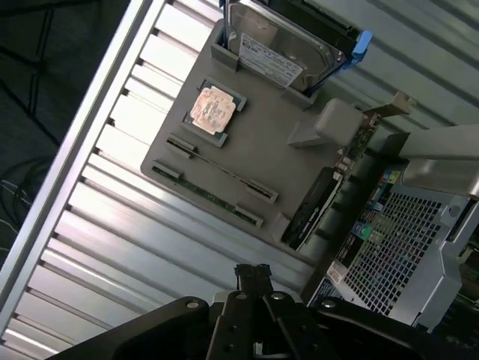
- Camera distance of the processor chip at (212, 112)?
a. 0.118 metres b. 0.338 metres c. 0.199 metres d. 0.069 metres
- b
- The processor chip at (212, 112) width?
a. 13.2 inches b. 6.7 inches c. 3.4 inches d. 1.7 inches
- d
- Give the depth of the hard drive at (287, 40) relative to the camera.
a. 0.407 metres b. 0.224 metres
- b
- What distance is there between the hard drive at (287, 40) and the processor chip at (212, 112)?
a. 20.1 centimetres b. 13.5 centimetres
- b
